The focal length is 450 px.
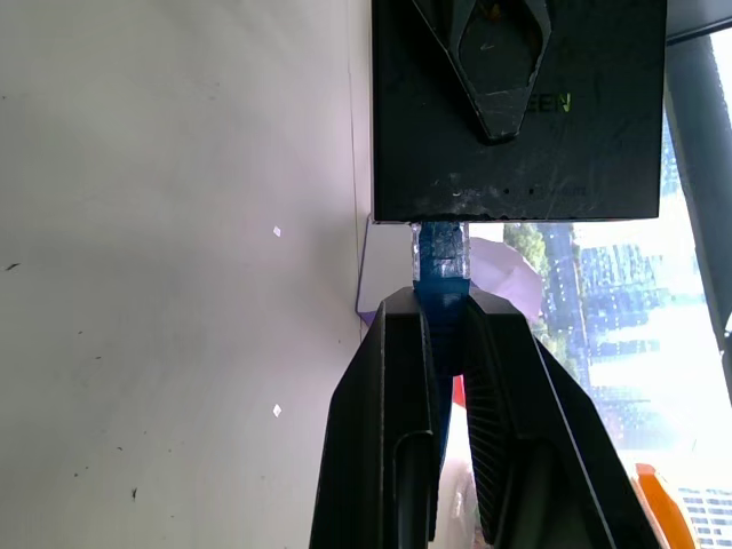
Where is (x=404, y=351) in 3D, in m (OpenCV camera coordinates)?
(0.007, 0.013, 0.073)

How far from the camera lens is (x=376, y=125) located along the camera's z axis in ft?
0.272

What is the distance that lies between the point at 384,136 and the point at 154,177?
135mm

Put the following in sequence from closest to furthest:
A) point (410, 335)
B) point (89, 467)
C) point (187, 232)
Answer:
1. point (410, 335)
2. point (89, 467)
3. point (187, 232)

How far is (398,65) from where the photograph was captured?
81 mm

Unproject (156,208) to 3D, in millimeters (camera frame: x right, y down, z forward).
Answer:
(-82, -26, 182)

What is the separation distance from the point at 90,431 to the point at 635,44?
179 millimetres

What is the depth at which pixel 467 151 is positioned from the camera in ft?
0.270

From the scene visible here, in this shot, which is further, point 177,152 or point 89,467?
point 177,152

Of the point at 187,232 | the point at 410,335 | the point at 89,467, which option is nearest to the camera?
the point at 410,335

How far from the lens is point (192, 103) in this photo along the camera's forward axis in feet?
0.691

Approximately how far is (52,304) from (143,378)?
0.140 ft

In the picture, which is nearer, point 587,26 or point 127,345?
point 587,26

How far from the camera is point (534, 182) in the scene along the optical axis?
3.29 inches

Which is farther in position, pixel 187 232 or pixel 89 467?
pixel 187 232

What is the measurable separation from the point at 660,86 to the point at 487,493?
0.263 feet

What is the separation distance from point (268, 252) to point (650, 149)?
0.669 feet

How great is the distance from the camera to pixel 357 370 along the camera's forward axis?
2.85 inches

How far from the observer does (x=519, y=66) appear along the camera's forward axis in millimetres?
80

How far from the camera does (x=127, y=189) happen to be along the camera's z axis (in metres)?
0.171

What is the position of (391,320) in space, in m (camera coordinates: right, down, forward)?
(0.006, 0.008, 0.081)

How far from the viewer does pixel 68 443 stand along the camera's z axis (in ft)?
0.451
